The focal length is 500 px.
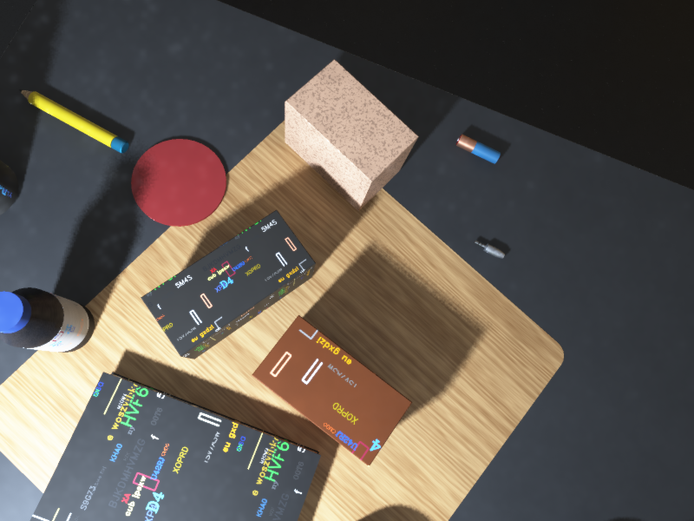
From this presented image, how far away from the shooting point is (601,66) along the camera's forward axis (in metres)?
1.40

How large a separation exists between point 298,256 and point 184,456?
0.21 metres

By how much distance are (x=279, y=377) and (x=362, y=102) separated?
26.8 centimetres

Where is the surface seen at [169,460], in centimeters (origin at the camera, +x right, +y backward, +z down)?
(-15.9, -45.3, 18.0)

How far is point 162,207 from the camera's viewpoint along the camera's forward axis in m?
0.53

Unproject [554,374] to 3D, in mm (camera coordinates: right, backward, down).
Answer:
(223, -541, 122)

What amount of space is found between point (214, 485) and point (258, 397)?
87 mm

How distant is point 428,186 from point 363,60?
6.76 inches

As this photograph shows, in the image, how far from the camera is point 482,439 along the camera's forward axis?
0.52 meters

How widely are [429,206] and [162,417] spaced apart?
1.142 feet

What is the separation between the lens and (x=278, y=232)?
18.34 inches

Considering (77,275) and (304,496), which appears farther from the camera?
(77,275)

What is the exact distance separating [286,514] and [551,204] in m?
0.43

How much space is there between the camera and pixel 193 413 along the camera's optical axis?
465mm

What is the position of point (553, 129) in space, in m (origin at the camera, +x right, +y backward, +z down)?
(0.549, -1.340, -0.346)

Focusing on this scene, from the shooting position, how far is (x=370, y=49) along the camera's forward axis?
4.354ft

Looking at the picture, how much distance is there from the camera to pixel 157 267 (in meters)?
0.52

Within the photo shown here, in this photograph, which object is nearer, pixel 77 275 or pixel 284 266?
pixel 284 266

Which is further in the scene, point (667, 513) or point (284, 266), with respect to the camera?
point (667, 513)

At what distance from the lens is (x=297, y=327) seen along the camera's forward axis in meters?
0.44

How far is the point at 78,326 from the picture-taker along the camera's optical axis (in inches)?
18.00
